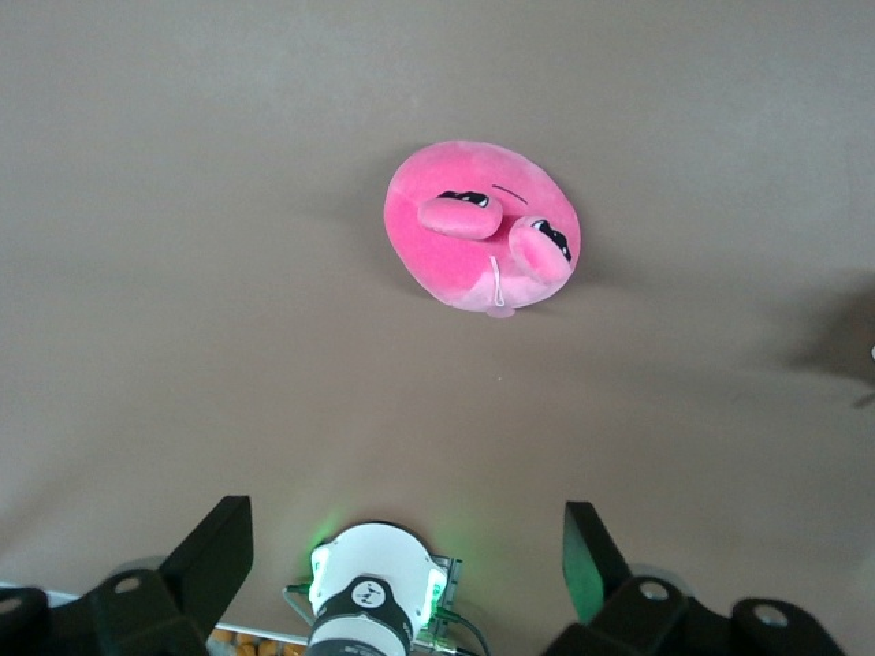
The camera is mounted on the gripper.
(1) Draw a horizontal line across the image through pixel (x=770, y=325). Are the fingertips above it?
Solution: no
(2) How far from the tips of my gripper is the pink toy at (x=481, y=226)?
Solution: 10.2 in
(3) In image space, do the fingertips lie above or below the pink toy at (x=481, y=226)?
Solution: below
